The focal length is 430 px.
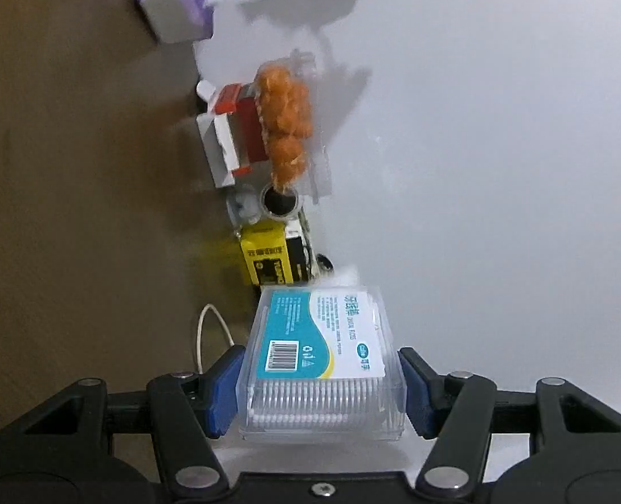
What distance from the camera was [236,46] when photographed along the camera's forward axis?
0.612m

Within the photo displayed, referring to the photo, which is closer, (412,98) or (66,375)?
(66,375)

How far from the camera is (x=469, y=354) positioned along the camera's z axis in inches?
40.35

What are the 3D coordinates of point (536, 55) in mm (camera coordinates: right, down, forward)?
(402, -352, 623)

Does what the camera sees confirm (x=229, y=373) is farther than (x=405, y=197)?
No

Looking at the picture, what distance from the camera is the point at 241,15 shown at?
1.914ft

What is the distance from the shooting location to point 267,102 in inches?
21.89

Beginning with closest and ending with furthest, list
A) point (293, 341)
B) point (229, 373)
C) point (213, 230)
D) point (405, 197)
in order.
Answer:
point (229, 373) < point (293, 341) < point (213, 230) < point (405, 197)

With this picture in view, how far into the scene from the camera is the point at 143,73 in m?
0.382

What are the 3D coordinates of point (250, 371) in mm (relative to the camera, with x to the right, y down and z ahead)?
(-19, 39, 133)

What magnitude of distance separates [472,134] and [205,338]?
22.47 inches

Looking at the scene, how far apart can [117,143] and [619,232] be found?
1047mm

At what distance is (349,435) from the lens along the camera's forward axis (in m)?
0.122

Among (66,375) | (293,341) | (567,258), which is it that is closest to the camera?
(293,341)

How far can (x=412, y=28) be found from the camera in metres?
0.608

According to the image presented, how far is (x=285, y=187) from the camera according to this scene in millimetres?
632

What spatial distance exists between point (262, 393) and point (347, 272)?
75.7 cm

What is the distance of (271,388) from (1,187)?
0.165 meters

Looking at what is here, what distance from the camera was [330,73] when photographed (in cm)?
65.0

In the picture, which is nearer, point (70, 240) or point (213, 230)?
point (70, 240)

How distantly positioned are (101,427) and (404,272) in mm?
842

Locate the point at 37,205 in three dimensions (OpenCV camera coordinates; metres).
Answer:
(-0.152, -0.025, 0.201)

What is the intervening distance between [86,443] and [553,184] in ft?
2.958
